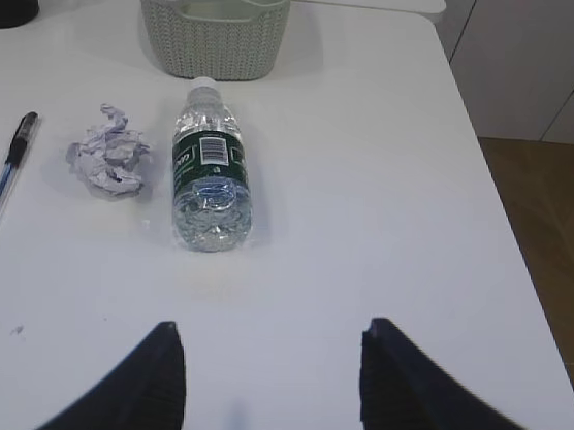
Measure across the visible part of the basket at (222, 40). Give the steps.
True size ≈ 13.5 cm
Opposite edges: (150, 40), (281, 40)
Size in the image = 281 - 150 = 131 px
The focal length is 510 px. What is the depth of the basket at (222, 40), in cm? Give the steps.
Depth = focal length × true size / size in the image = 510 × 13.5 / 131 = 52.6 cm
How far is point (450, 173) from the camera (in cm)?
49.9
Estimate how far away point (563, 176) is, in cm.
167.1
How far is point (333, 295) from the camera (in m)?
0.397
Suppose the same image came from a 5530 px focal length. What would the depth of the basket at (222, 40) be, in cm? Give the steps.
Depth = focal length × true size / size in the image = 5530 × 13.5 / 131 = 569.9 cm
